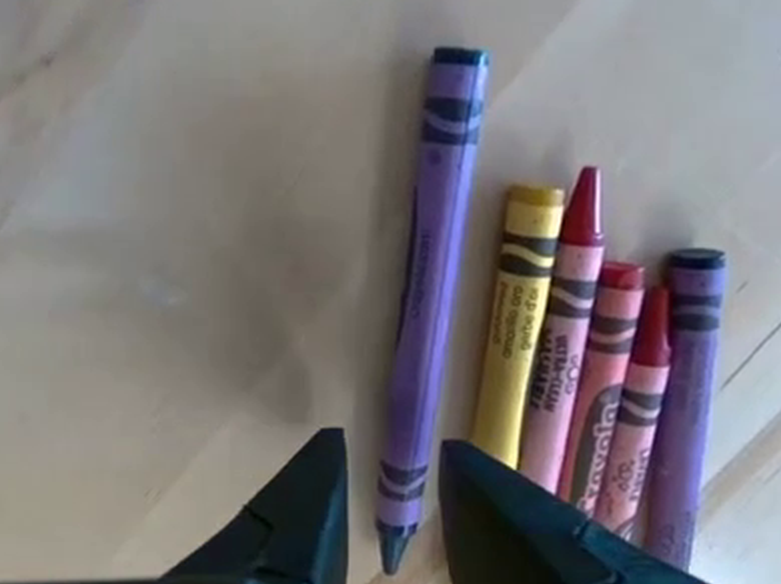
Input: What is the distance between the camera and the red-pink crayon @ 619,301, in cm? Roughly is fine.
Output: 11 centimeters
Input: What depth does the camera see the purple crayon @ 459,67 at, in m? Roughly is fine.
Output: 0.10 meters
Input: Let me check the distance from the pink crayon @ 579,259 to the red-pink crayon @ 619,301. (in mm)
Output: 11 millimeters
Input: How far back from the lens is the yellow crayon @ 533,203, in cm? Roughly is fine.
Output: 10 centimeters
